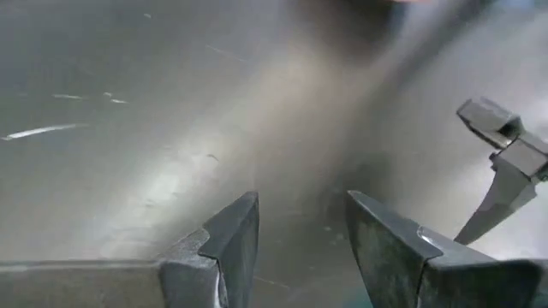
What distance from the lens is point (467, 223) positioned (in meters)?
0.214

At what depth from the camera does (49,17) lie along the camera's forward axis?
222mm

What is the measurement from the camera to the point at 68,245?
0.188 meters

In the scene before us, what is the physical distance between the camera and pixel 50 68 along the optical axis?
21.3 cm

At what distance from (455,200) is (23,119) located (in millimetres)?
408

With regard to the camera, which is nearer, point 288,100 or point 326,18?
point 288,100

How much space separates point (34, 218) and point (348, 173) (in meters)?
0.252

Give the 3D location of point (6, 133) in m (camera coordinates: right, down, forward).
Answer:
(-0.190, -0.016, 0.193)

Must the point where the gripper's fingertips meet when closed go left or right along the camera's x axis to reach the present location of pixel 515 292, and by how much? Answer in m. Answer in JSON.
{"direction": "right", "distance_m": 0.022}

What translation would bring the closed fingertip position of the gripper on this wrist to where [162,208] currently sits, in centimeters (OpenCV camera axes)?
(-9.8, 2.1, 10.2)

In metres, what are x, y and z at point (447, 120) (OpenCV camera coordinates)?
(0.210, -0.044, 0.338)

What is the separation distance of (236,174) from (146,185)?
2.78 inches

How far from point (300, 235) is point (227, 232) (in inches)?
7.13

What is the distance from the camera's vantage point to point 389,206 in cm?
27.8

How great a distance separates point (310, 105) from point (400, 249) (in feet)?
0.741

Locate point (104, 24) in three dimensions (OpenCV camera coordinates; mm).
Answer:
(-148, -113, 235)

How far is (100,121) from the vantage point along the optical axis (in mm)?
214

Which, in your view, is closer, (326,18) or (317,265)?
(317,265)

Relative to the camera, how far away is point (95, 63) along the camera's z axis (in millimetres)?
224

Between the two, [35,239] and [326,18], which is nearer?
[35,239]

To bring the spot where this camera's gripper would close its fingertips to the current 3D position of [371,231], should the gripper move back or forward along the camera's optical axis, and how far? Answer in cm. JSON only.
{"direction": "back", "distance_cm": 2.8}

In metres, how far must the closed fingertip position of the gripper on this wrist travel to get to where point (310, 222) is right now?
0.145

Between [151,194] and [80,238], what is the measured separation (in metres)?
0.053

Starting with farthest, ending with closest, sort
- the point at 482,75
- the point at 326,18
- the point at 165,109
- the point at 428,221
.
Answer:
the point at 482,75, the point at 326,18, the point at 428,221, the point at 165,109

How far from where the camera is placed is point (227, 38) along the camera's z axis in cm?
27.0

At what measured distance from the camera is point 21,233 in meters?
0.181

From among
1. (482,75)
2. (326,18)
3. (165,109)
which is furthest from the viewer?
(482,75)
